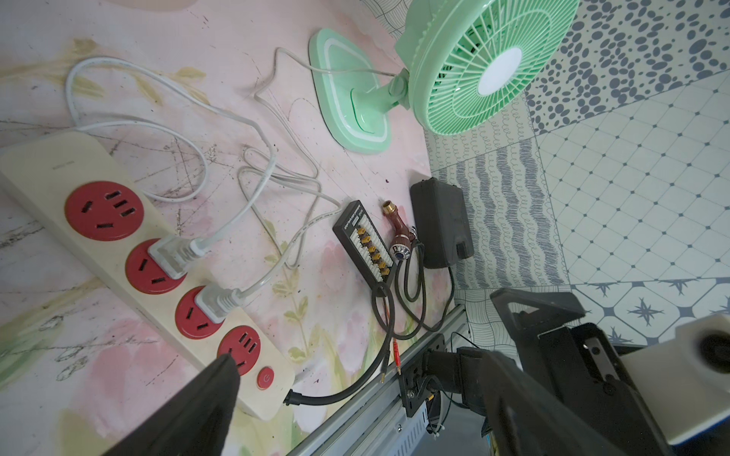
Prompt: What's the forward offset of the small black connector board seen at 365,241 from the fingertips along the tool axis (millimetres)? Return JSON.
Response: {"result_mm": 283}

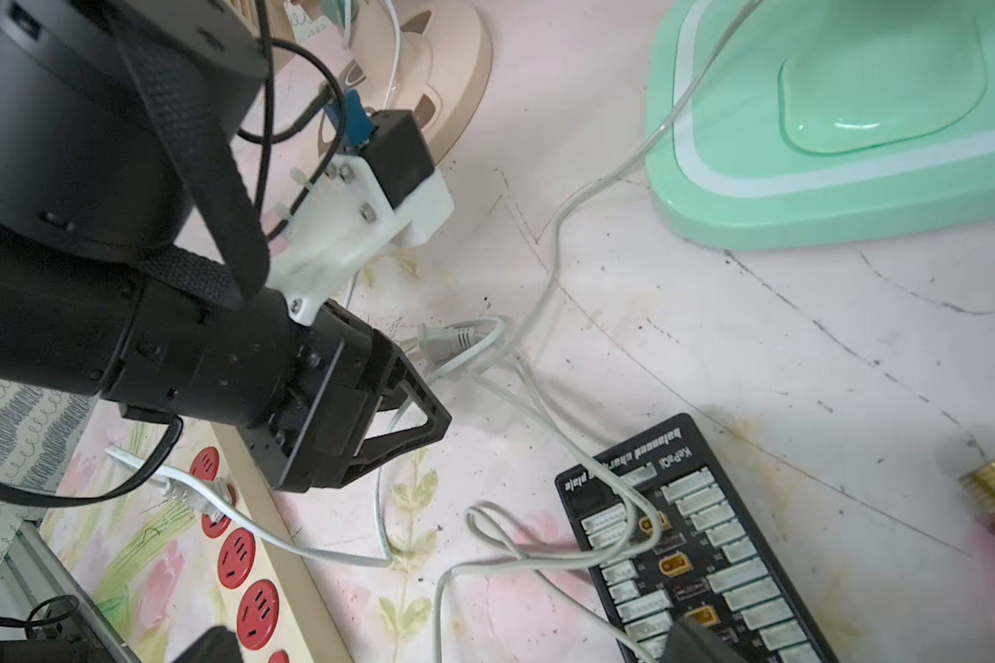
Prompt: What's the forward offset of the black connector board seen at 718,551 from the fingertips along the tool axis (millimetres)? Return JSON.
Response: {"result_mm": 71}

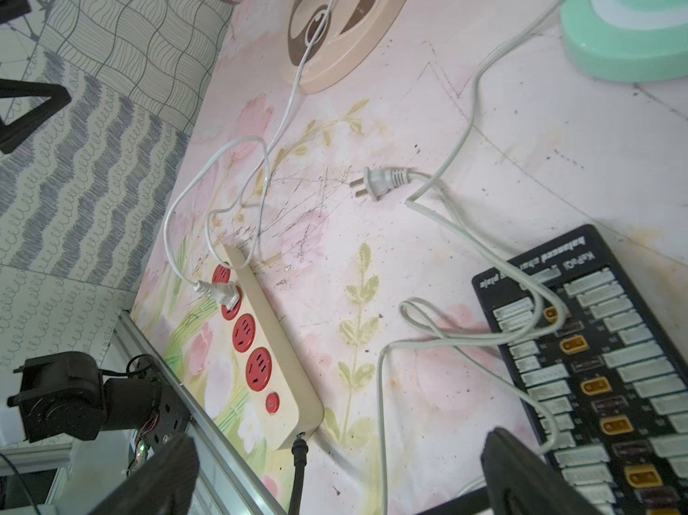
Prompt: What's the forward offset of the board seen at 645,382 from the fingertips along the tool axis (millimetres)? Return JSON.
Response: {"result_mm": 41}

